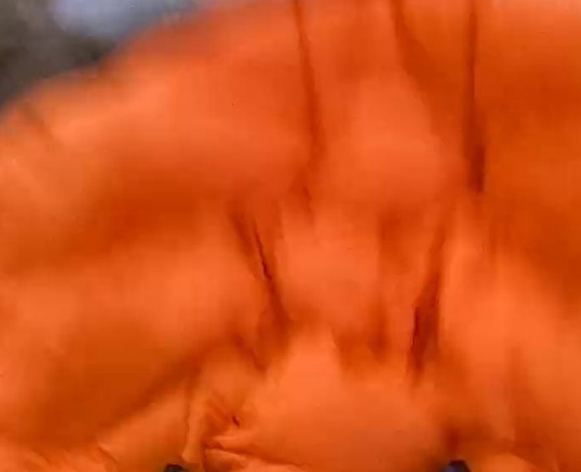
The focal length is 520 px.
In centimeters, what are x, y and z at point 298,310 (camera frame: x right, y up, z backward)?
(0.2, -2.1, -14.6)

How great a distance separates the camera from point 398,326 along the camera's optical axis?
0.136m

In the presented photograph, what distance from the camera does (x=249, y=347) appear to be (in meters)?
0.143

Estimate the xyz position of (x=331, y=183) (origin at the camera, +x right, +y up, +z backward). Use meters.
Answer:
(0.013, 0.017, -0.164)

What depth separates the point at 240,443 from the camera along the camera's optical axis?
0.399 feet

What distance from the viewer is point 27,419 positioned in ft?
0.448

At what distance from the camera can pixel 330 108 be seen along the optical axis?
16.8 cm

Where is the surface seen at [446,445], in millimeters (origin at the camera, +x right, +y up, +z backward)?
(38, -50, -113)

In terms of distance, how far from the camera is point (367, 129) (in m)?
0.163

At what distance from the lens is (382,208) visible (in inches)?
6.14

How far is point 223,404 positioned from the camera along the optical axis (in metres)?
0.132

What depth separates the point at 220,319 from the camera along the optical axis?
0.145 meters
